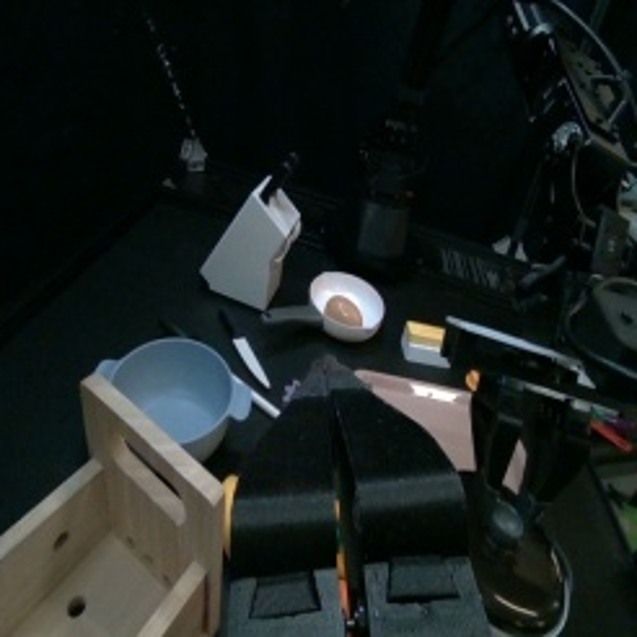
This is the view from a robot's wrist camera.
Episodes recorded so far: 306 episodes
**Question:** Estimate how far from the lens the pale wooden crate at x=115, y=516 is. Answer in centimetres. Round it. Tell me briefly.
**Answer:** Looks like 31 centimeters.

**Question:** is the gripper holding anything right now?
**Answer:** I can't see anything clearly held in the gripper.

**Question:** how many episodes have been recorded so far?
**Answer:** 306 episodes have been recorded so far.

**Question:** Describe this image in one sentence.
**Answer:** A black gripper hovers over a dark work surface with a light blue pot, a wooden crate, a white knife block, a knife and a small white pan holding a brown object.

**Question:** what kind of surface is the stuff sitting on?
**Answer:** A dark, black tabletop

